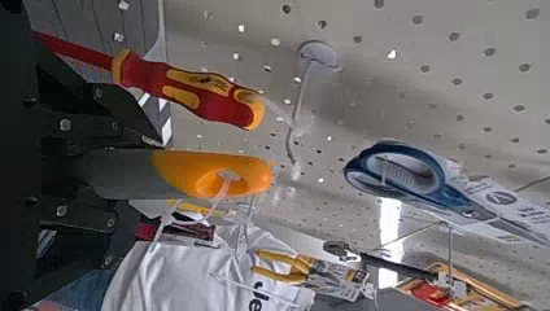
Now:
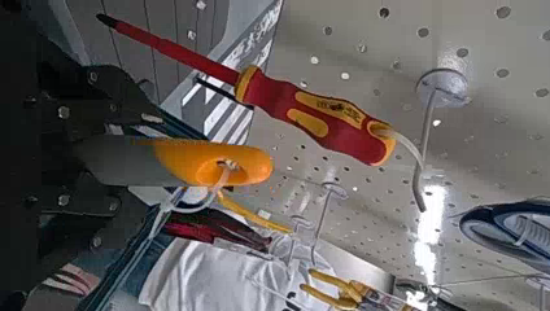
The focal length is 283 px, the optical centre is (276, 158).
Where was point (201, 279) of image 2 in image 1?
[165, 285]
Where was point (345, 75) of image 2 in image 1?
[236, 56]
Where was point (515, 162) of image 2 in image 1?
[395, 119]
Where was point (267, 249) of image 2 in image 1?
[212, 237]
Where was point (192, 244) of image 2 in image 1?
[151, 248]
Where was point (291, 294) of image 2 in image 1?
[258, 284]
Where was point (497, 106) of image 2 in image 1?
[364, 70]
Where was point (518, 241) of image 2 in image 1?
[382, 181]
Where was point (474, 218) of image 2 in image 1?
[349, 167]
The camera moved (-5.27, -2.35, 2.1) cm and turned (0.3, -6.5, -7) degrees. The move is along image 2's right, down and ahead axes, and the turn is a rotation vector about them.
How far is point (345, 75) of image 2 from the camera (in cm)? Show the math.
In image 1: (236, 56)
Lens distortion: small
Corrected for the turn = (236, 56) rotated by (-0.3, 6.5, 7) degrees = (281, 56)
Disparity in x = 281 - 345 = -64 px
Pixels from centre = 281 - 276 = 5 px
Depth = (focal length * move right - pixels from centre * move ahead) / disparity = (283 * (-5.27) - 5 * 2.1) / (-64) = (-1491.41 - 10.5) / (-64) = -1501.91 / (-64) = 23.5 cm
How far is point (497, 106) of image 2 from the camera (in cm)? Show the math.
In image 1: (364, 70)
Lens distortion: small
Corrected for the turn = (364, 70) rotated by (-0.3, 6.5, 7) degrees = (411, 82)
Disparity in x = 411 - 497 = -86 px
Pixels from centre = 411 - 276 = 135 px
Depth = (focal length * move right - pixels from centre * move ahead) / disparity = (283 * (-5.27) - 135 * 2.1) / (-86) = (-1491.41 - 283.5) / (-86) = -1774.91 / (-86) = 20.6 cm
